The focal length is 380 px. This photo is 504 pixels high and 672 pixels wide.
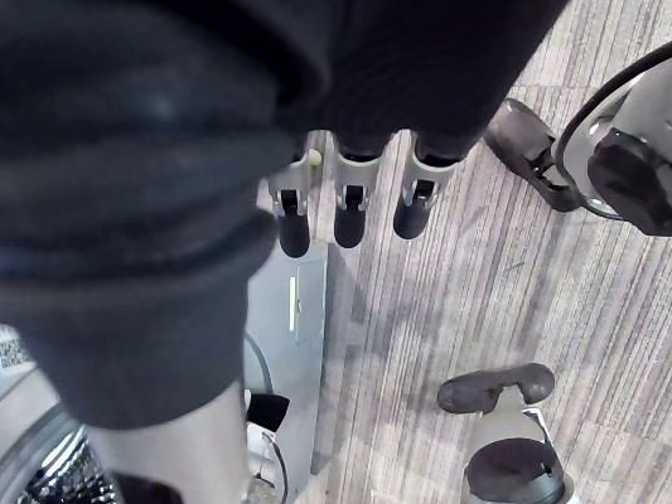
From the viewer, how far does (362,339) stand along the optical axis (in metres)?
0.737

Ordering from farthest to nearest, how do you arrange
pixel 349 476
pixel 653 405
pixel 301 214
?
pixel 349 476
pixel 653 405
pixel 301 214

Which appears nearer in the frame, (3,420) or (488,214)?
(3,420)

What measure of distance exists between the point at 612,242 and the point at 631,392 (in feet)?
0.761

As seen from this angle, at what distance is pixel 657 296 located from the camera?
51.9cm

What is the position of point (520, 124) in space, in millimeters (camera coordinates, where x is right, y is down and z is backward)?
(267, -185, -558)

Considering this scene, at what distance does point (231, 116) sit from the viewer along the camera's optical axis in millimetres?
48

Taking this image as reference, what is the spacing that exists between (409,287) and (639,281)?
34.2cm

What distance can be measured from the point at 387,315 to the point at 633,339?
0.383m

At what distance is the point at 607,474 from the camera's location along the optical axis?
0.566m

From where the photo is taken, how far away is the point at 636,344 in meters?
0.535

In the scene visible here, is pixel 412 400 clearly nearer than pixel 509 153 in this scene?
No

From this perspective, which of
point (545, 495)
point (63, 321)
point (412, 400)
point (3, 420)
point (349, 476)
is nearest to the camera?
point (63, 321)

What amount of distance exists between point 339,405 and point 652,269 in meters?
0.593

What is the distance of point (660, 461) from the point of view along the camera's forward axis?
53.3cm

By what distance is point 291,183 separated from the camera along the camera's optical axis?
138 mm

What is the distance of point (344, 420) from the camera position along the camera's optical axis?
779 mm

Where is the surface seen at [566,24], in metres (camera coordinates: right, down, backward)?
(0.319, -0.314, -0.536)

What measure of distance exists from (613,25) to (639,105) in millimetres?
450

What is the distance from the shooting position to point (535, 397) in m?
0.578

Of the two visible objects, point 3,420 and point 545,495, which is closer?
point 3,420

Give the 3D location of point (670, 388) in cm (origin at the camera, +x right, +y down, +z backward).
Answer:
(49.0, 20.0, -52.1)

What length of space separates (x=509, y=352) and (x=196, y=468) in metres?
0.652
